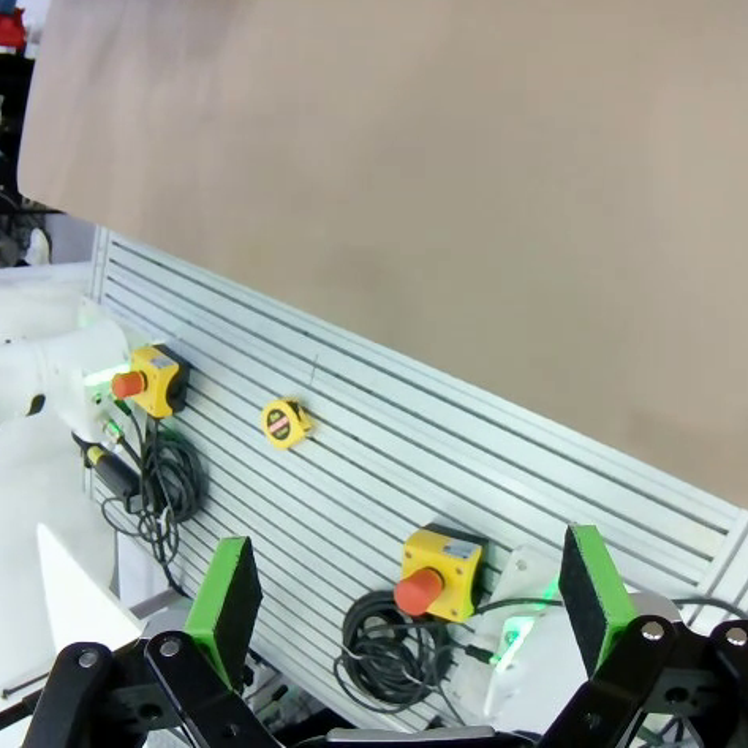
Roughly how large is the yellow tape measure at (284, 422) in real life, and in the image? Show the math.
Real span ≈ 5.7 cm
Opposite edges: (272, 402), (297, 442)
Apparent span = √((297 − 272)² + (442 − 402)²) = 47 px
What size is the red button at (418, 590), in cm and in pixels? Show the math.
Real span ≈ 4.9 cm
Opposite edges: (400, 609), (436, 573)
Apparent span = √((436 − 400)² + (609 − 573)²) = 51 px
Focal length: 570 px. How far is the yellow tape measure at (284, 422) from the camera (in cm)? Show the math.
Depth = focal length × real span ÷ apparent span = 570 × 5.7 ÷ 47 = 69.1 cm
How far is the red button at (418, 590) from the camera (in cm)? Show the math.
Depth = focal length × real span ÷ apparent span = 570 × 4.9 ÷ 51 = 54.8 cm
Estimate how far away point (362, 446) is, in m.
0.647
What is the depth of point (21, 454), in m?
1.756
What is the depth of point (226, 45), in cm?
47.5
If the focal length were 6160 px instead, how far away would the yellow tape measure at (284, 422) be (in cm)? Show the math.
Depth = focal length × real span ÷ apparent span = 6160 × 5.7 ÷ 47 = 747.1 cm
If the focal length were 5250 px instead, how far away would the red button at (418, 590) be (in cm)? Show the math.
Depth = focal length × real span ÷ apparent span = 5250 × 4.9 ÷ 51 = 504.4 cm
